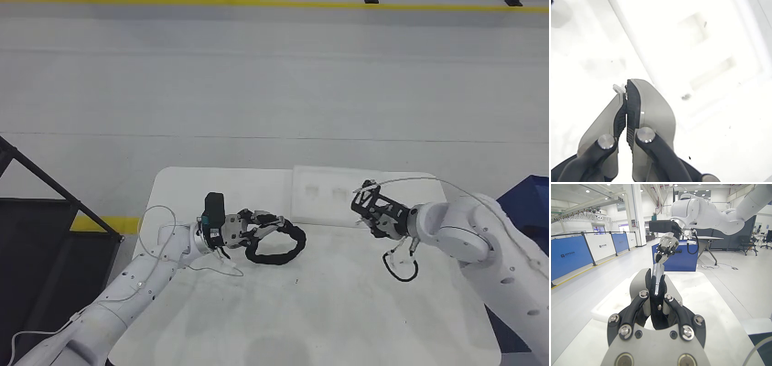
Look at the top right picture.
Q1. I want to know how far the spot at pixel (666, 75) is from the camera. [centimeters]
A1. It's 30.3 centimeters away.

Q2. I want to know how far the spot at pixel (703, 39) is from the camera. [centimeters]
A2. It's 32.2 centimeters away.

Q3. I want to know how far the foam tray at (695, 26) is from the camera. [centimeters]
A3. It's 31.5 centimeters away.

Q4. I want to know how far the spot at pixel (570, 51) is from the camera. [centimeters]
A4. It's 28.2 centimeters away.

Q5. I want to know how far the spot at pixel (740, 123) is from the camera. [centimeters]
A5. It's 40.2 centimeters away.

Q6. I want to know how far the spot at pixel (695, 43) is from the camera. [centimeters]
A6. It's 31.8 centimeters away.

